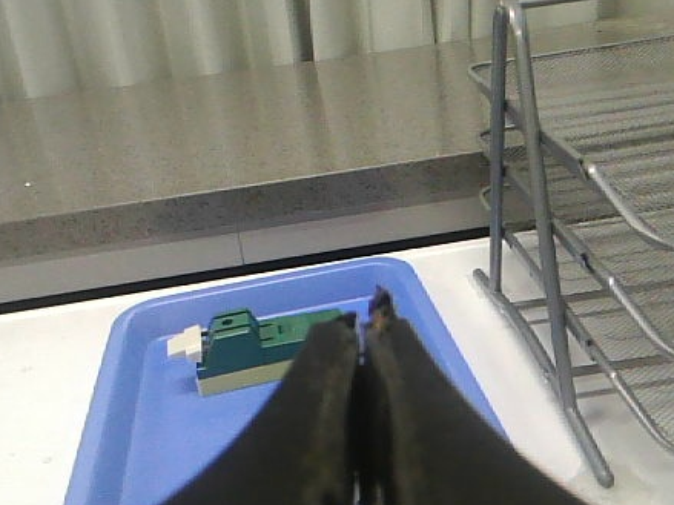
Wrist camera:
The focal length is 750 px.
<question>Is the point at column 46, row 16 located more distant from the camera compared to the blue tray @ column 158, row 432? Yes or no?</question>
<answer>yes</answer>
<question>Based on this photo, what's the distance between the point at column 588, row 419 and the point at column 303, row 45? A rough figure will do. Spell it out.</question>
<answer>nine hundred eight millimetres</answer>
